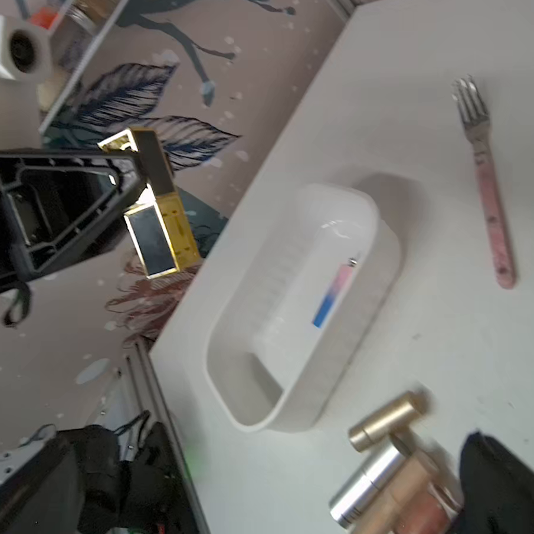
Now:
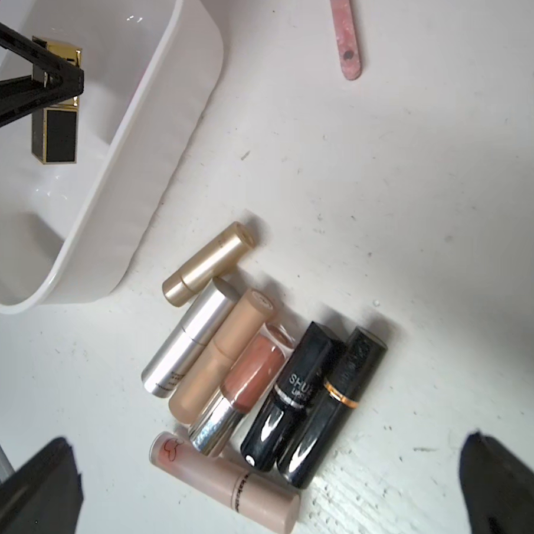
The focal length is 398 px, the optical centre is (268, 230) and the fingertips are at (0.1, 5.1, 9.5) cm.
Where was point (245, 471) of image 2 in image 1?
out of view
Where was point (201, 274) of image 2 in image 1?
[379, 428]
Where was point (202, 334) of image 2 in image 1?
[379, 479]
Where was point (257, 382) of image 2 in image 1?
[425, 533]
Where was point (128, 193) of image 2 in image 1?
[326, 355]
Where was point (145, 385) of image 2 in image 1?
[331, 513]
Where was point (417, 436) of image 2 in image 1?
out of view
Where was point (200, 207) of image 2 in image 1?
[380, 372]
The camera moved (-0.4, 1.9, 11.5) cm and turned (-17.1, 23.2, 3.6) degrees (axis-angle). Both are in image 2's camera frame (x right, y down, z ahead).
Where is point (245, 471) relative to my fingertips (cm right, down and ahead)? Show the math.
In image 1: out of view, so can't triangulate
Depth ≈ 21.4 cm
Right of the camera ≈ -1.3 cm
Down from the camera ≈ 12.1 cm
From the fingertips = (right, down, depth) - fingertips = (-1.3, 12.1, 21.4) - (0.1, 5.1, 9.5) = (-1.4, 7.0, 11.9) cm
Between the fingers? no
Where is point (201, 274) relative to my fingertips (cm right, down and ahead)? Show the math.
In image 1: (379, 428)
Lens distortion: small, but non-square pixels can throw off triangulation
Depth ≈ 24.6 cm
Right of the camera ≈ -4.2 cm
Down from the camera ≈ 2.5 cm
From the fingertips = (right, down, depth) - fingertips = (-4.2, 2.5, 24.6) - (0.1, 5.1, 9.5) = (-4.3, -2.6, 15.1) cm
Between the fingers? no
